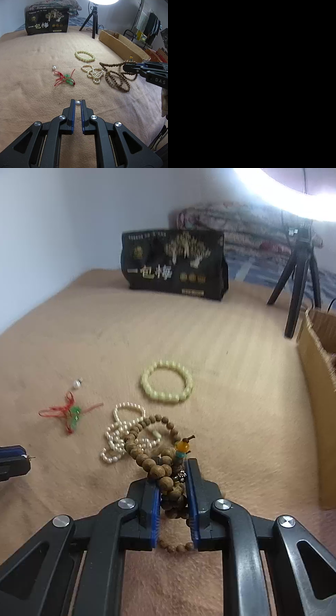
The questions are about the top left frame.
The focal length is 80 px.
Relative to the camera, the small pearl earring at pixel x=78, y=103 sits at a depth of 5.5 inches.
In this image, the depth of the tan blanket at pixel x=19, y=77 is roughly 5.7 inches.
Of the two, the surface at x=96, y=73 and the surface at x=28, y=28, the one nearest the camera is the surface at x=96, y=73.
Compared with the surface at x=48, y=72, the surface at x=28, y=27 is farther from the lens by 3.3 inches.
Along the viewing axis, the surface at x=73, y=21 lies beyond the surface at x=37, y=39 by 17.1 inches.
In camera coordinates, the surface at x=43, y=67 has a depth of 7.1 inches.
